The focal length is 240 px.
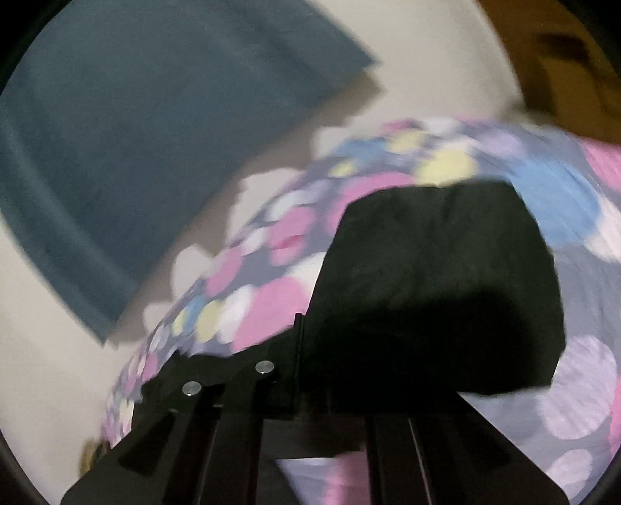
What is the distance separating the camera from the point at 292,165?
75.1 cm

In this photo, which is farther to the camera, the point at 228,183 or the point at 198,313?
the point at 228,183

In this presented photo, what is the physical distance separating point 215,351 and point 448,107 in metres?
1.291

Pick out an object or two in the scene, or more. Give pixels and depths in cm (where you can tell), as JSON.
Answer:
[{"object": "sheet", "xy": [271, 280], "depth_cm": 40.5}, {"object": "garment", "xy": [438, 283]}]

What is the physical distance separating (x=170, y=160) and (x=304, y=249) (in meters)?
0.486

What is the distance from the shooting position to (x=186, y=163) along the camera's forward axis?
1.862 feet

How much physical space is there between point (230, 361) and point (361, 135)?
657mm

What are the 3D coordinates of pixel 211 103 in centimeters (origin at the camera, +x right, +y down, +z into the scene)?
(-28.9, -44.1, 51.8)

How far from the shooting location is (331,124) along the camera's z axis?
28.73 inches

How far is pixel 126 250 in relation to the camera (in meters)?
0.572

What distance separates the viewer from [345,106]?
0.716m

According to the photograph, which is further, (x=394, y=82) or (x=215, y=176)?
(x=394, y=82)

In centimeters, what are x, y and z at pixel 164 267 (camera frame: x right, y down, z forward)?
(-53.6, 2.5, 73.2)

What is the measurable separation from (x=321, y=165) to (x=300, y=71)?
0.308 metres

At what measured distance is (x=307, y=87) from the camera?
22.23 inches

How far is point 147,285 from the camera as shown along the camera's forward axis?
0.729 metres

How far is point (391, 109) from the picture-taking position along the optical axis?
2.510 ft
